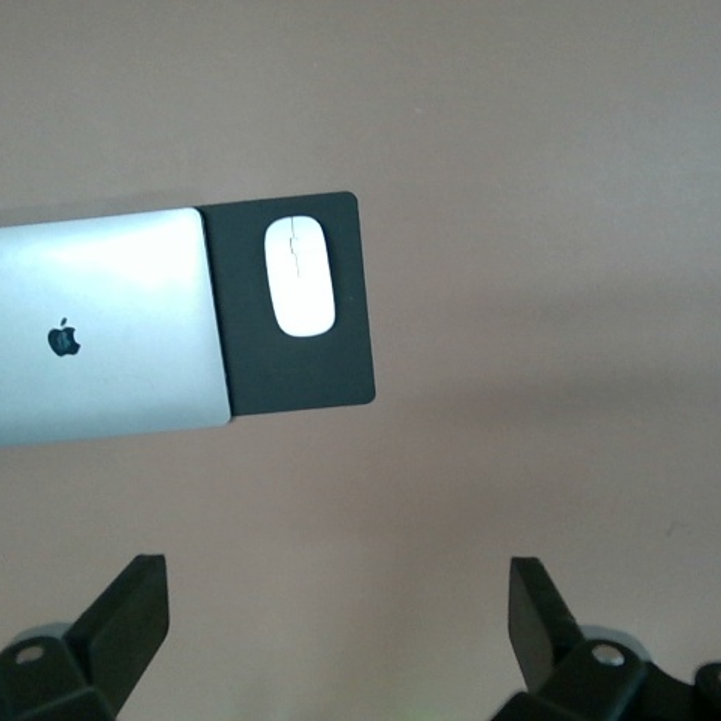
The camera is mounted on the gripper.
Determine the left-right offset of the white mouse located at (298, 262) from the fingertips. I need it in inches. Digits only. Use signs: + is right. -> -2.5
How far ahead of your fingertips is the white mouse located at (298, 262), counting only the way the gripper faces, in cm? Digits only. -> 40.1
